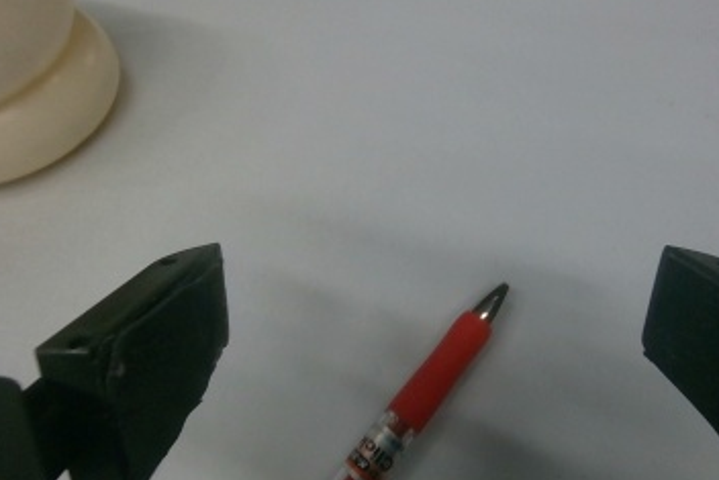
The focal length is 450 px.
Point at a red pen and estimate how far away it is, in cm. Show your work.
Pixel: (370, 462)
Endpoints: (410, 378), (442, 401)
Apparent span = √((442 - 410)² + (401 - 378)²) = 39 px
Physical span ≈ 1.1 cm
Distance = focal length · physical span / apparent span = 450 · 1.1 / 39 = 12.7 cm
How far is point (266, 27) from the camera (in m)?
0.234
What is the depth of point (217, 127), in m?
0.199
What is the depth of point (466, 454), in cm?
13.2
